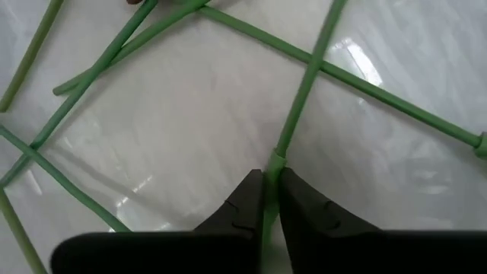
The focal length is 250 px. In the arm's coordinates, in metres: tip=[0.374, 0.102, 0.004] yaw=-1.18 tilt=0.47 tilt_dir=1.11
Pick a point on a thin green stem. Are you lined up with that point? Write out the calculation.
Thin green stem: pixel (281, 153)
Where the gripper would land: (274, 177)
Error right in the image ≈ 0.005 m
Error up in the image ≈ 0.011 m
Image right, in the arm's axes = (cos(yaw), sin(yaw)) = (cos(-1.18), sin(-1.18)) = (0.381, -0.925)
Image up, in the arm's axes = (-sin(yaw), cos(yaw)) = (0.925, 0.381)
Move = error right * image right + error up * image up = 0.005 * (0.381, -0.925) + 0.011 * (0.925, 0.381) = (0.012, 0.000) m
Target = tip + move = (0.374, 0.102) + (0.012, 0.000) = (0.386, 0.102) m
Length of the move = sqrt(0.012^2 + 0.000^2) = 0.012 m
Lined up (within 0.02 m)? 0.012 < 0.02, so yes
